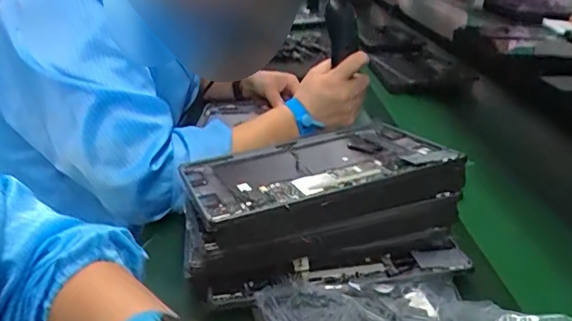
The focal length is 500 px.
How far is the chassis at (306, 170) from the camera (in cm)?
50.3
